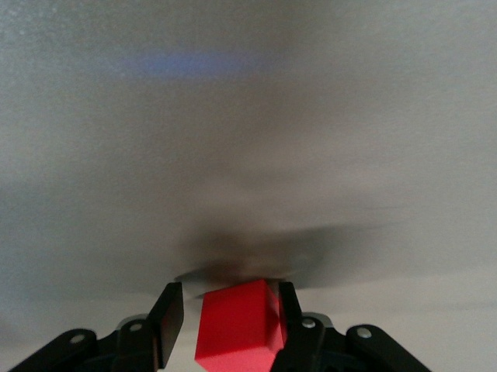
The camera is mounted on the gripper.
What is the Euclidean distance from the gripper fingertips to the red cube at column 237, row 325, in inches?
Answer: 1.2
